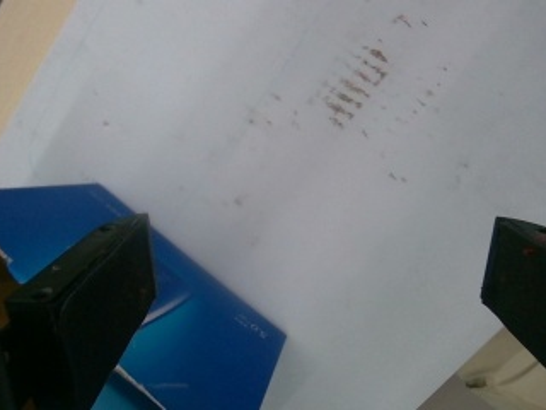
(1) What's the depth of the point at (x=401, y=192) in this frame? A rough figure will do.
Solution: ~0.33 m
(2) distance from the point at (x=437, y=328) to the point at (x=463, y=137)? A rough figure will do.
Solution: ~0.18 m
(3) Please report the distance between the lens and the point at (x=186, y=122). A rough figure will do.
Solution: ~0.35 m
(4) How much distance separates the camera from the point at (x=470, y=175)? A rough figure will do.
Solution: ~0.32 m
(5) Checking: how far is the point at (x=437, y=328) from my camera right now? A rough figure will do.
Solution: ~0.34 m
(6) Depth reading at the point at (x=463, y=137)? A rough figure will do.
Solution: ~0.32 m
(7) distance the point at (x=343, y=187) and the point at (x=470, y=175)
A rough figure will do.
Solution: ~0.11 m
